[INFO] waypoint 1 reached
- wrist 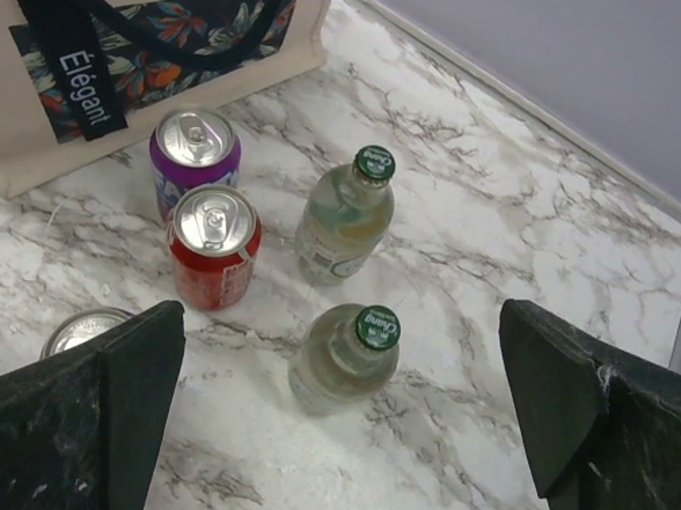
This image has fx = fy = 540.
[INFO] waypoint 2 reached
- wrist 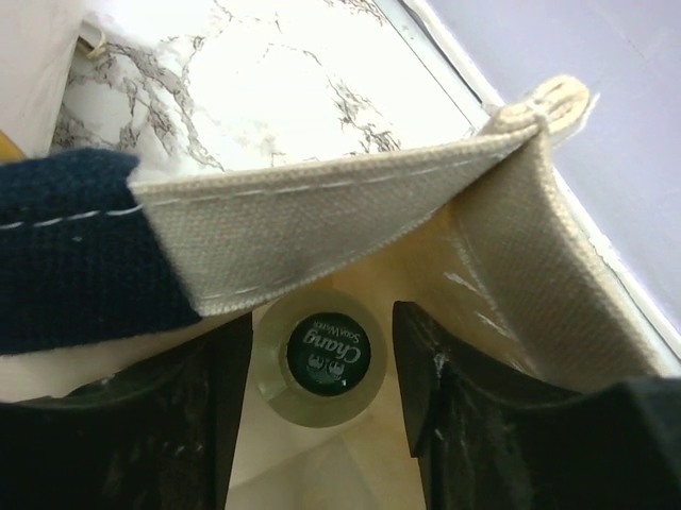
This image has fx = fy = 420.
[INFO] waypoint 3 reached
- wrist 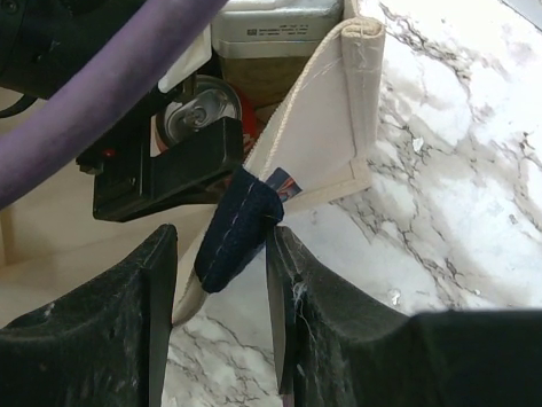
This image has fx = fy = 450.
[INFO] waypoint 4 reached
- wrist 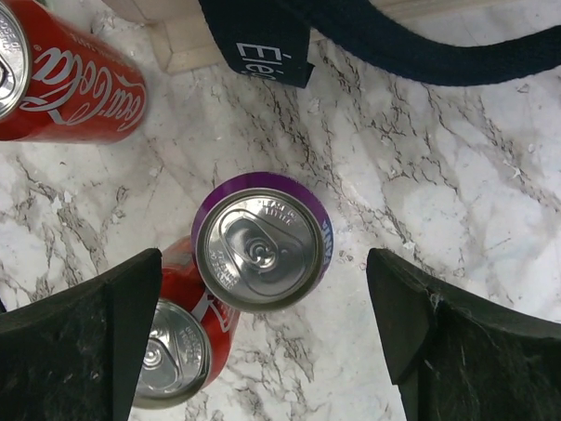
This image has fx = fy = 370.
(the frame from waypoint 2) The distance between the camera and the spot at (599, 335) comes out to 7.8 cm.
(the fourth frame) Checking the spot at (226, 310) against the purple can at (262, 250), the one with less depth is the purple can at (262, 250).
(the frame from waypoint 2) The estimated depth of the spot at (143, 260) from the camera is 7.2 cm.
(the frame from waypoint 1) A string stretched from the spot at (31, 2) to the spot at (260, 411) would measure 32.4 cm.
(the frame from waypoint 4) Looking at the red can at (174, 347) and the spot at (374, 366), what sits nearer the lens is the red can at (174, 347).
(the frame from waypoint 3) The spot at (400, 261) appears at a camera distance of 35.8 cm.
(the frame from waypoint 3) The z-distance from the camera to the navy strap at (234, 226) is 14.2 cm.
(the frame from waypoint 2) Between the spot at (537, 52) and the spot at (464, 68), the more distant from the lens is the spot at (464, 68).
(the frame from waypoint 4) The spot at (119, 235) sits 27.2 cm from the camera.
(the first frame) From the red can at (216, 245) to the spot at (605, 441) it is 30.3 cm.
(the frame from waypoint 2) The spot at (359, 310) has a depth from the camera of 14.0 cm.
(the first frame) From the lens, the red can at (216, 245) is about 35.9 cm away.
